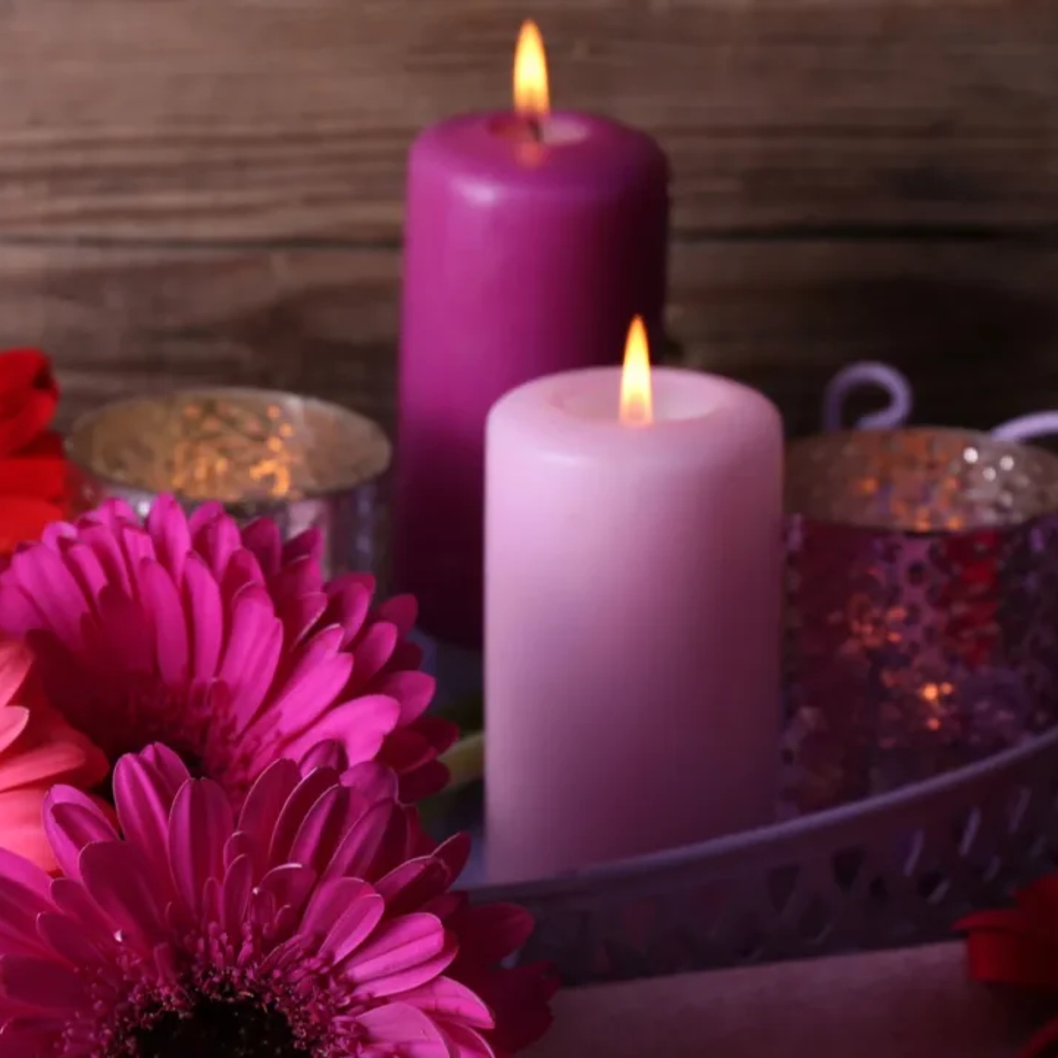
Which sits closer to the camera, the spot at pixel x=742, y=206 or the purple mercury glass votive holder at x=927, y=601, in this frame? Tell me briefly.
the purple mercury glass votive holder at x=927, y=601
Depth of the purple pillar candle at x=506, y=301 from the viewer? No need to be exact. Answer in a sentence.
The camera is 0.76 metres from the purple pillar candle at x=506, y=301.
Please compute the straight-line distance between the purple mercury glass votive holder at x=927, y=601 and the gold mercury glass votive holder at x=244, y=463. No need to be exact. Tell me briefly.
approx 0.19 metres
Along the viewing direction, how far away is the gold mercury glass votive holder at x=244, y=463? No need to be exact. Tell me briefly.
0.82 metres, roughly.
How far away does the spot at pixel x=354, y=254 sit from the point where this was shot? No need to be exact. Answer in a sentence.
I'd estimate 0.91 metres.
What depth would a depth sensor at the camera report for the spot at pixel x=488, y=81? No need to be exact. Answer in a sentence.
That's 0.88 metres.
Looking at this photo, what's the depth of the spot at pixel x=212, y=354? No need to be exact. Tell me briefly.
Close to 0.92 metres.
